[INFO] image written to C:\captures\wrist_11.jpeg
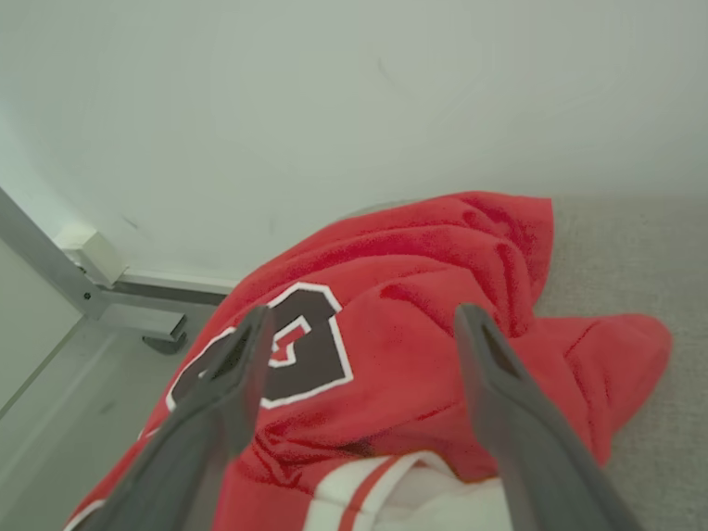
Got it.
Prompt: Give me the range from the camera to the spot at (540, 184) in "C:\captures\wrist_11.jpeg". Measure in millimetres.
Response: 409 millimeters

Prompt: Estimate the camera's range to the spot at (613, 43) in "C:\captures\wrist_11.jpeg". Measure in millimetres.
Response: 329 millimeters

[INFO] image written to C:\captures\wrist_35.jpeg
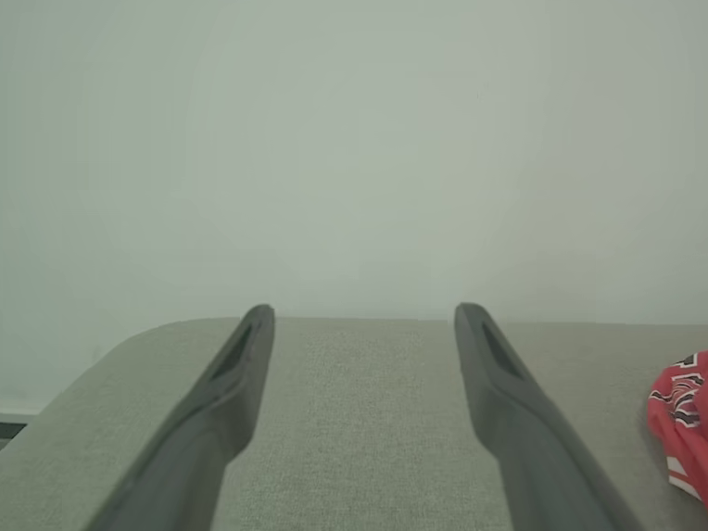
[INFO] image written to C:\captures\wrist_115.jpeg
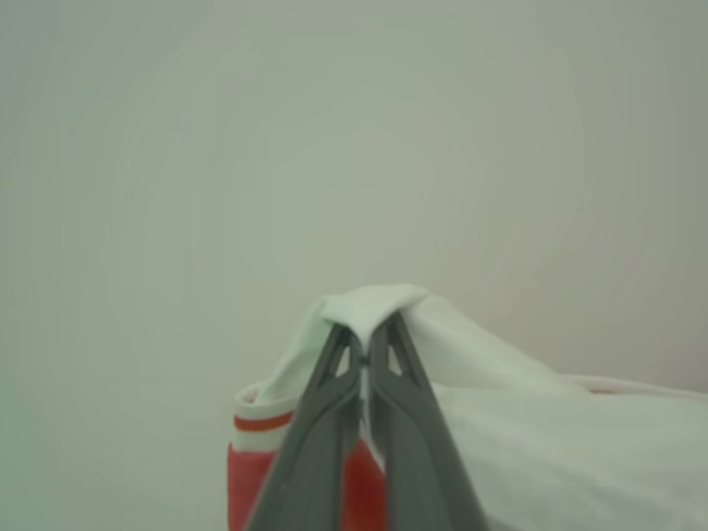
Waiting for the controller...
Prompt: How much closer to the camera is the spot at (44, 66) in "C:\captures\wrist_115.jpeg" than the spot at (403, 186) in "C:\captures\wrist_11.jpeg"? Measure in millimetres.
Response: 180 millimeters

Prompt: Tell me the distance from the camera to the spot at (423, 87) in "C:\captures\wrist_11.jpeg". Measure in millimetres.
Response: 397 millimeters

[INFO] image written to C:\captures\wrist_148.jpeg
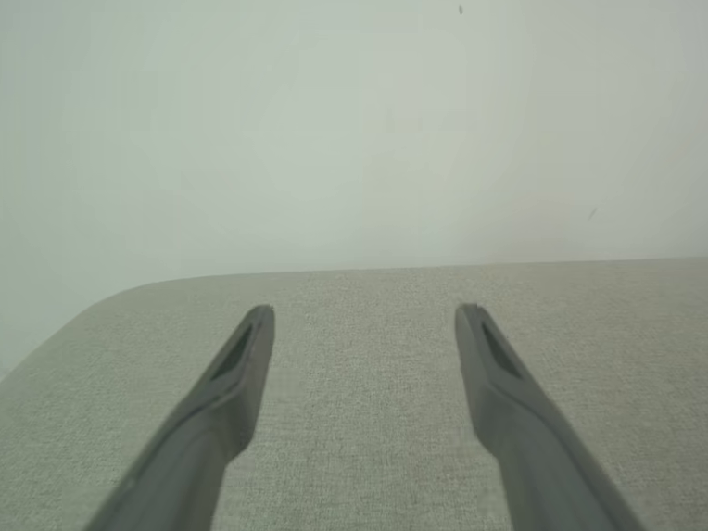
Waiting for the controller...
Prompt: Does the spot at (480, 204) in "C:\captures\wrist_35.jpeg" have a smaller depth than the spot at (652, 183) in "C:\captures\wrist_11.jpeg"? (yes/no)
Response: No

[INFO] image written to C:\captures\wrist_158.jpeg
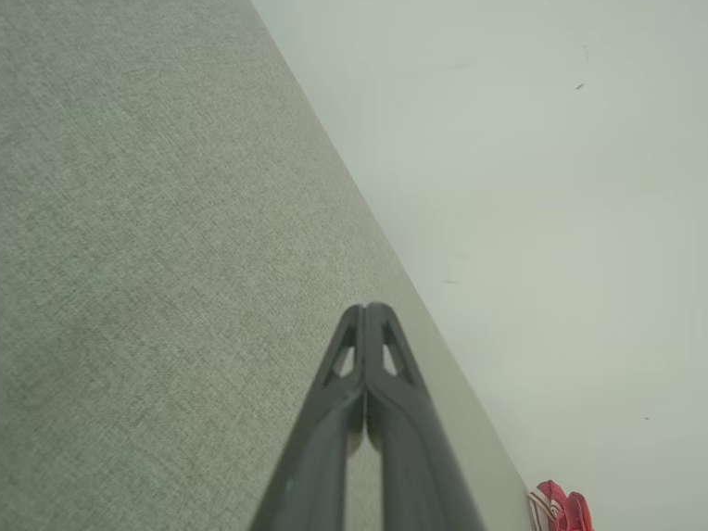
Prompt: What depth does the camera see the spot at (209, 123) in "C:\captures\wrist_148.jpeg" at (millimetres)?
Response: 611 millimeters

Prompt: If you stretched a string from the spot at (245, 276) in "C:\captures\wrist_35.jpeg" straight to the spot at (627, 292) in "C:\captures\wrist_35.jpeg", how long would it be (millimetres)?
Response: 575 millimeters

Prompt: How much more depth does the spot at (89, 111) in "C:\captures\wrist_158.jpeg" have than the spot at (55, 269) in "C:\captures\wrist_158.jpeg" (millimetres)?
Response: 47 millimeters

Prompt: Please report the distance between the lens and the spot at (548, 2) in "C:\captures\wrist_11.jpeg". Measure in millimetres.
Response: 329 millimeters

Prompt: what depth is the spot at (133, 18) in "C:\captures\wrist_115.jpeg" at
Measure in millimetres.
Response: 297 millimeters

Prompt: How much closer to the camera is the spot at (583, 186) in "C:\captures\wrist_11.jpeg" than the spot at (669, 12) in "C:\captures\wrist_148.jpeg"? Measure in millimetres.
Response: 132 millimeters

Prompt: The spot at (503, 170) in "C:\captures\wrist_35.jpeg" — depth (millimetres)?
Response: 619 millimeters

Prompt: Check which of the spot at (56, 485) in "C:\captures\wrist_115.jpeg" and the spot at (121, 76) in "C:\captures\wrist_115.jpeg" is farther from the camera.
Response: The spot at (121, 76) in "C:\captures\wrist_115.jpeg"

